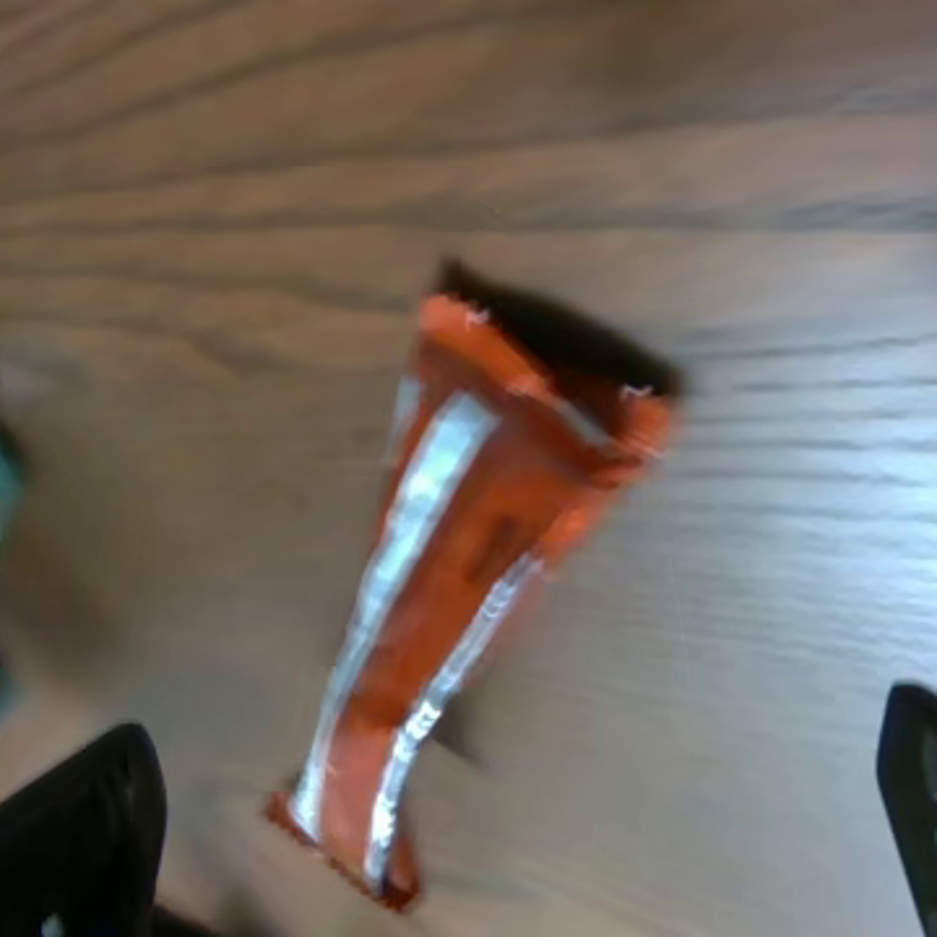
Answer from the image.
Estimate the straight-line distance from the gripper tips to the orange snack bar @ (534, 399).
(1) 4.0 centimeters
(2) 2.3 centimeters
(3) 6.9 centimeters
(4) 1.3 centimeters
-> 3
